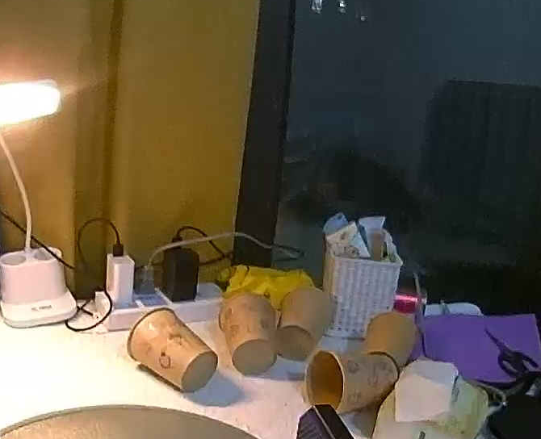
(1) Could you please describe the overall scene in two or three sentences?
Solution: A white tabletop is cluttered with tipped-over paper cups, a white basket of small items, a power strip with chargers, scissors and some papers. A glowing desk lamp stands on the left in front of a yellowish curtain, and a dark window fills the right side of the background.
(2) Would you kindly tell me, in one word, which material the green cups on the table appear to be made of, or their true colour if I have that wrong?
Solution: Brown
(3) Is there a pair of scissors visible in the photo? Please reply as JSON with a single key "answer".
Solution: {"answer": "yes"}
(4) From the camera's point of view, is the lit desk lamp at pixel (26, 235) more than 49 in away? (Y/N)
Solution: N
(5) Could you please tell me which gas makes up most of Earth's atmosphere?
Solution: Nitrogen makes up most of Earth's atmosphere.
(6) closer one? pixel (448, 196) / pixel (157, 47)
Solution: pixel (157, 47)
